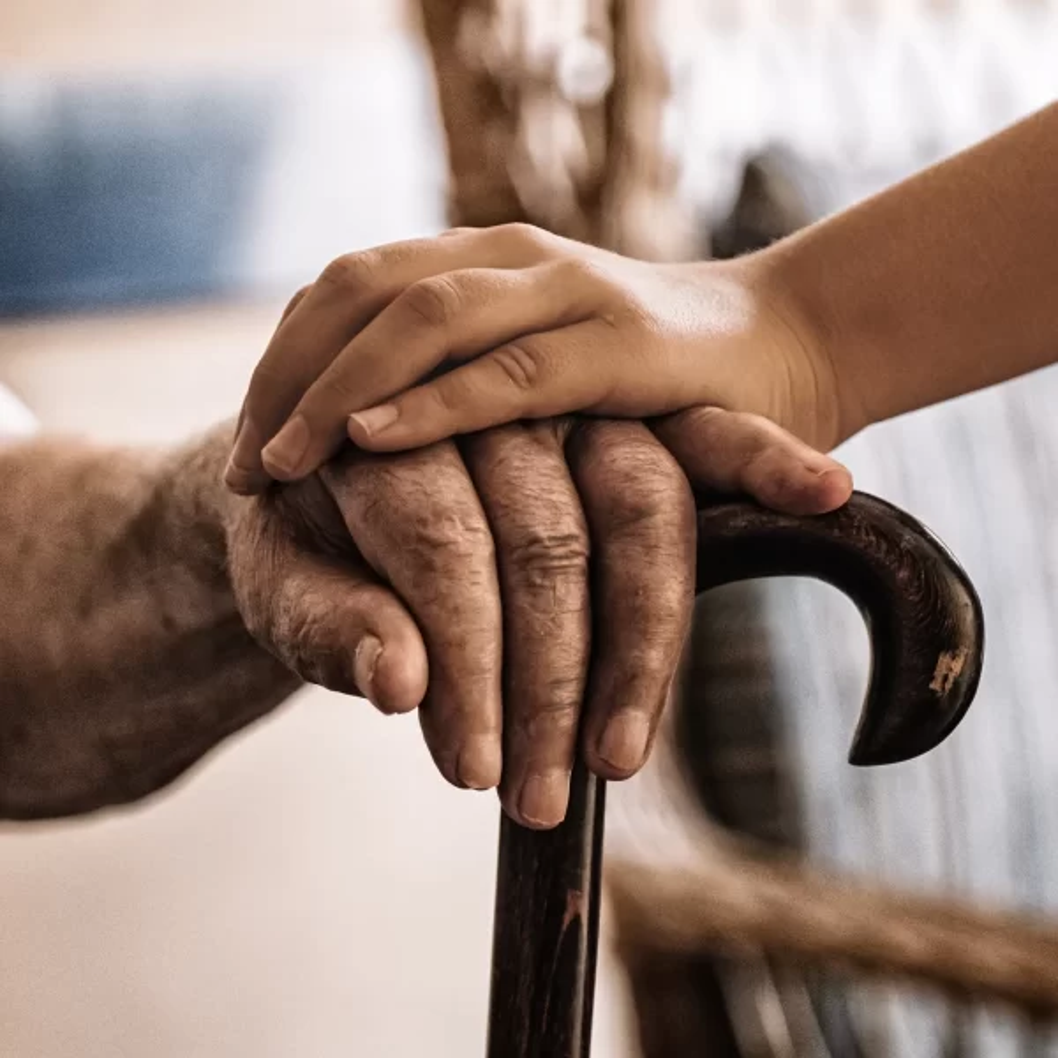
* **depth to the wooden cane:** 35.0 centimeters.
* **depth reading for the spot at 387,492:** 38.0 centimeters.
* **the wooden cane at 886,730 / the spot at 589,706 distance:** 5.6 centimeters.
* **the spot at 589,706 z distance from camera:** 36.0 centimeters.
* **the spot at 404,411/the spot at 995,182 farther from lens:** The spot at 995,182.
